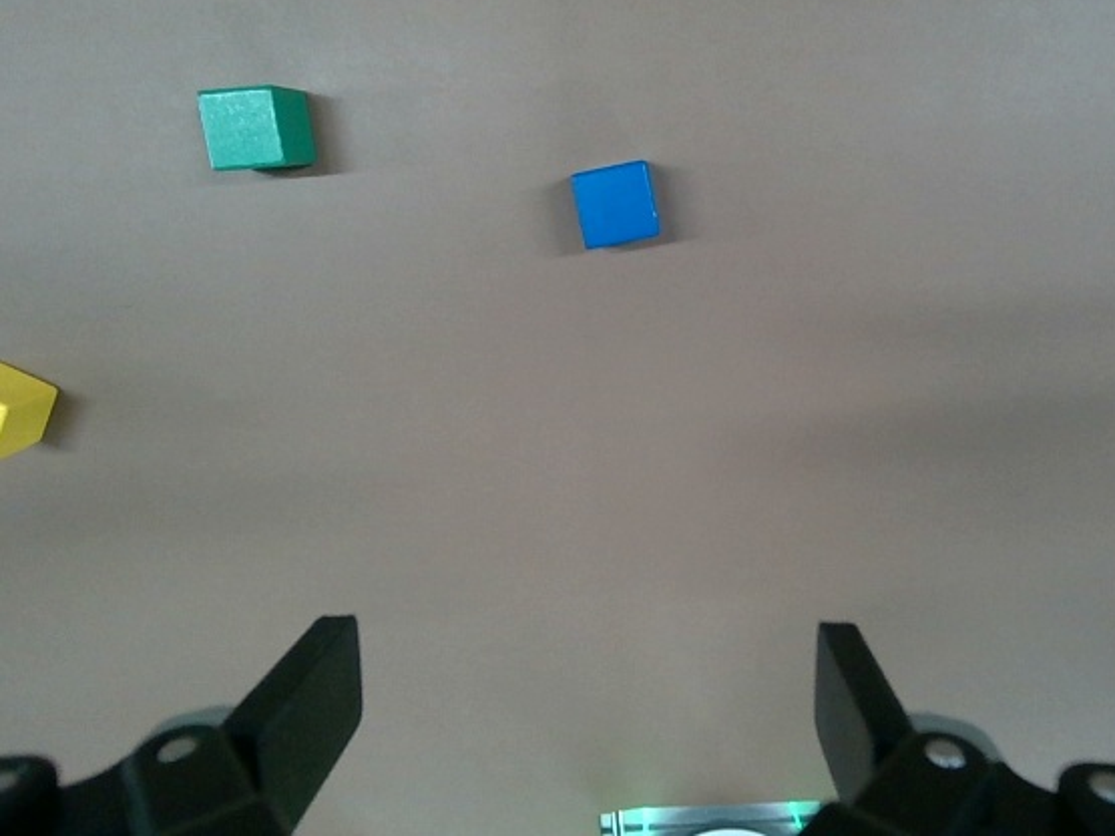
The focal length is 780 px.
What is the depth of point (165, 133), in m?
0.55
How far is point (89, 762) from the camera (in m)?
0.68
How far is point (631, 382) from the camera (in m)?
0.59
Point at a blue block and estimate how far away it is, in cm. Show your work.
Location: (613, 193)
Edges: (579, 212), (654, 197)
Size in pixels = sqrt((654 - 579)^2 + (212 - 197)^2) = 76 px
Real size: about 4.8 cm
Depth = focal length * real size / size in pixels = 780 * 4.8 / 76 = 49.3 cm
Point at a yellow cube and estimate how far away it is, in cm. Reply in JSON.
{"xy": [25, 394], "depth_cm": 56.3}
